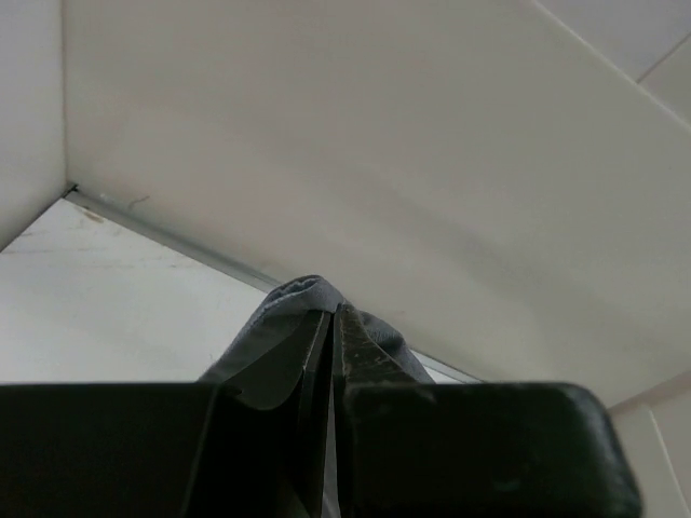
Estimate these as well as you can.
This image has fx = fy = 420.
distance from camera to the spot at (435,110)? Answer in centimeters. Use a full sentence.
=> The spot at (435,110) is at a depth of 51.6cm.
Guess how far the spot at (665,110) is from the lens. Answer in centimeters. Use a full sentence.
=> The camera is separated from the spot at (665,110) by 48.1cm.
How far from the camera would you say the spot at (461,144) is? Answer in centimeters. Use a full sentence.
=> The distance between the lens and the spot at (461,144) is 54.1cm.
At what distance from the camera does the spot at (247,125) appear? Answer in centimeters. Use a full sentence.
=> The z-distance from the camera to the spot at (247,125) is 57.0cm.
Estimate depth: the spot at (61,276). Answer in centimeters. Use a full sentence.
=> The camera's distance to the spot at (61,276) comes out to 58.4cm.
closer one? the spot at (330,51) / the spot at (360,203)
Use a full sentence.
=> The spot at (330,51) and the spot at (360,203) differ in depth, and the closer of them is the spot at (330,51).
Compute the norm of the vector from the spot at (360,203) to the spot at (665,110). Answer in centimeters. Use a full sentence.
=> The spot at (360,203) and the spot at (665,110) are 38.9cm apart.
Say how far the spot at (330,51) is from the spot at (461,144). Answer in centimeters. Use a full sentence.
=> The distance of the spot at (330,51) from the spot at (461,144) is about 19.7cm.
